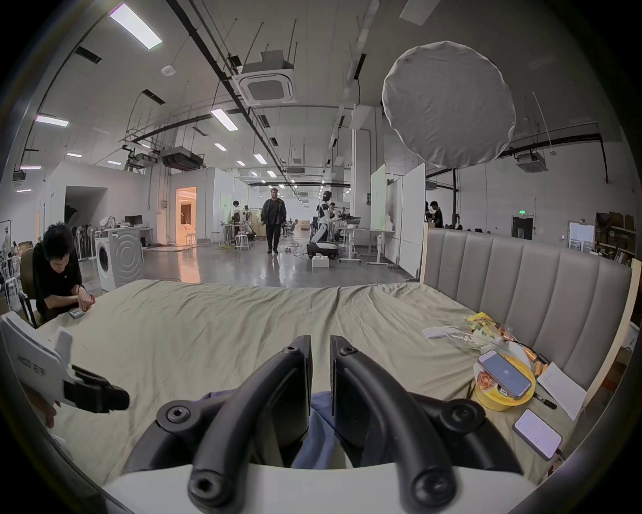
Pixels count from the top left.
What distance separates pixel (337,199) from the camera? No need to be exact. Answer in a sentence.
In camera coordinates, pixel (337,199) has a depth of 23 feet.
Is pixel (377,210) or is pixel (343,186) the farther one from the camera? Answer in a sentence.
Of the two, pixel (377,210) and pixel (343,186), the farther is pixel (343,186).
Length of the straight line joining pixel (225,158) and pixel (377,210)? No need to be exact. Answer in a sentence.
Taking depth into account, pixel (225,158) and pixel (377,210) are 21 feet apart.
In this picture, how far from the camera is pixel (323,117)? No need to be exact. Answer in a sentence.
From the lens, pixel (323,117) is about 18 feet away.
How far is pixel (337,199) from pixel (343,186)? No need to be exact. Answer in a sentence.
Measured point to point, pixel (337,199) and pixel (343,186) are 2 feet apart.
